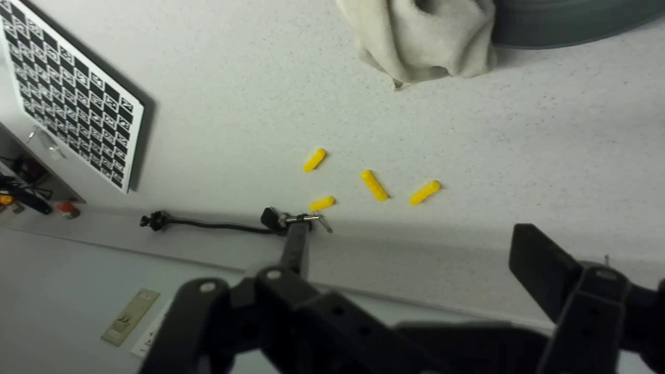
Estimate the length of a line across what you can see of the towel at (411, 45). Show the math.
Physical size ≈ 10.6 cm
Opposite edges: (356, 45), (491, 45)
Size in pixels = 491 − 356 = 135 px
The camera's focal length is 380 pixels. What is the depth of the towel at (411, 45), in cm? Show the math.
Depth = focal length × physical size ÷ size in pixels = 380 × 10.6 ÷ 135 = 29.8 cm
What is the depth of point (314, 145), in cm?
54.0
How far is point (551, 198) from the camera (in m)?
0.43
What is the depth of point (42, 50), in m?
0.66
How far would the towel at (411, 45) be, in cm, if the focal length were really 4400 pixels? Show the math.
Depth = focal length × physical size ÷ size in pixels = 4400 × 10.6 ÷ 135 = 345.5 cm
